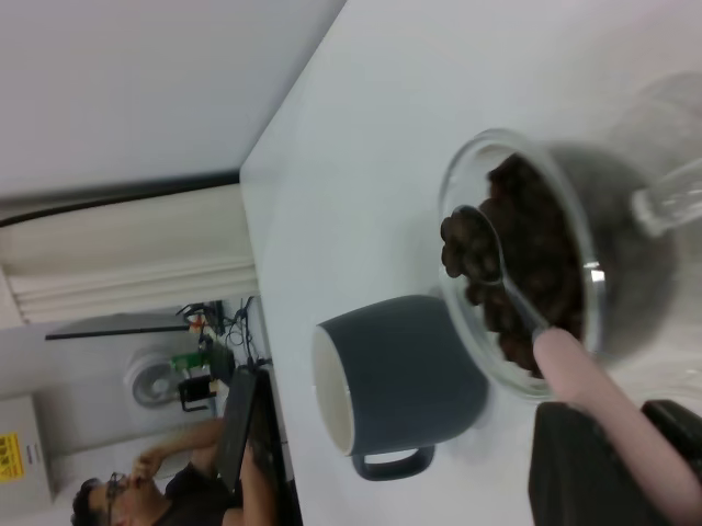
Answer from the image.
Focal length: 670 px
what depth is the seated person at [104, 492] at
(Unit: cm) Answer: 220.4 centimeters
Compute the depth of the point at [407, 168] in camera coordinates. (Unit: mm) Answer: 456 millimeters
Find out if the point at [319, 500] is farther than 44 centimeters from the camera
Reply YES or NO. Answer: YES
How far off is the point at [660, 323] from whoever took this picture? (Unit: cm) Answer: 19.8 centimeters
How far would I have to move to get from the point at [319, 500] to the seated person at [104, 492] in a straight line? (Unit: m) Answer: 1.592 meters
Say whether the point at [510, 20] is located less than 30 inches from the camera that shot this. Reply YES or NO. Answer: YES
